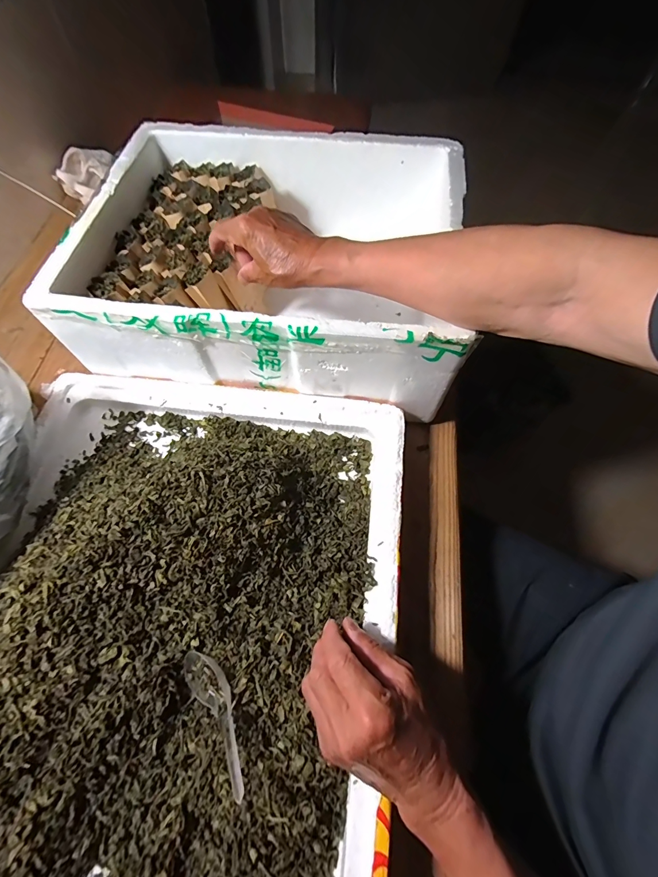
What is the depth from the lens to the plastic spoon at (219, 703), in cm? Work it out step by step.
Opposite edges: (185, 655), (243, 797)
Real size across the view ≈ 12.6 cm
Apparent size = sqrt((243 - 185)^2 + (797 - 655)^2) = 153 px
Focal length ≈ 360 px
Depth = focal length * real size / apparent size = 360 * 12.6 / 153 = 29.6 cm
